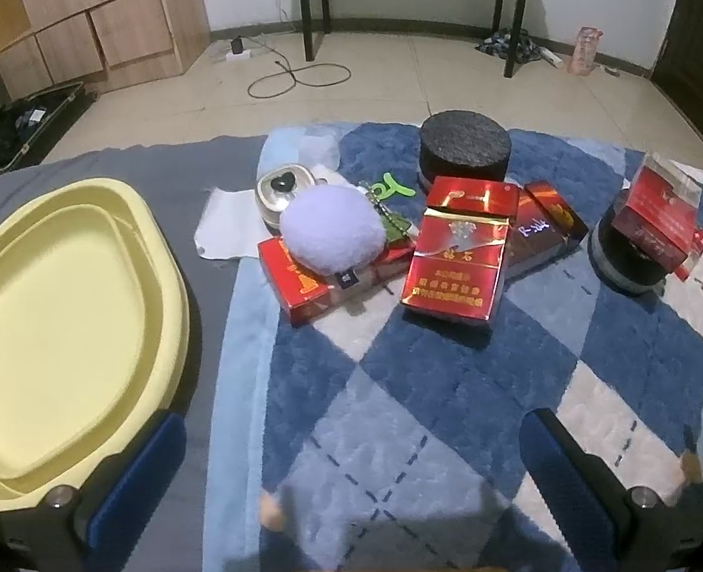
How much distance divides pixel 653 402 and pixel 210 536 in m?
0.295

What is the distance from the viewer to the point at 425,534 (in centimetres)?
18.6

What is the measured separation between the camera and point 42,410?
0.220 meters

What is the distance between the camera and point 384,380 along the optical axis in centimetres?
23.1

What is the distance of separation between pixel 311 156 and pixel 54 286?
0.251 meters

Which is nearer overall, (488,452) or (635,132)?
(488,452)

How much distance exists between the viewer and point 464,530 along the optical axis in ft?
0.608

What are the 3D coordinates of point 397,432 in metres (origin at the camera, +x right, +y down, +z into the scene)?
(0.026, 0.083, 0.216)

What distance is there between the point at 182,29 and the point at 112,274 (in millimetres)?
1611

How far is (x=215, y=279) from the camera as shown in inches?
10.78

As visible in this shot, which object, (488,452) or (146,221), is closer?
(488,452)

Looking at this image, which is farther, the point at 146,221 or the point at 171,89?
the point at 171,89

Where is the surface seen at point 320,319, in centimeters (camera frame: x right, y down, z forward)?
(-1.9, 2.1, 25.2)

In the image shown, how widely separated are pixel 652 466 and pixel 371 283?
23.1 centimetres

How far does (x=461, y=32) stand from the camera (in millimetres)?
1596

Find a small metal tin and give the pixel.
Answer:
[285,191]

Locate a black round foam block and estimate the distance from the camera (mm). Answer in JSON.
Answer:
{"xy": [462, 146], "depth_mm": 261}

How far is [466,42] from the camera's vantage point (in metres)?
1.590

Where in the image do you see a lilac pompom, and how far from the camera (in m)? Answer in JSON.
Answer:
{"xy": [332, 230], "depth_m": 0.225}

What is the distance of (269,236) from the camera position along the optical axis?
290 mm

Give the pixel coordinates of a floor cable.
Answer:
[290, 78]

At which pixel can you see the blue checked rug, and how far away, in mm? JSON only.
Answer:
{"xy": [419, 390], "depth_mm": 227}
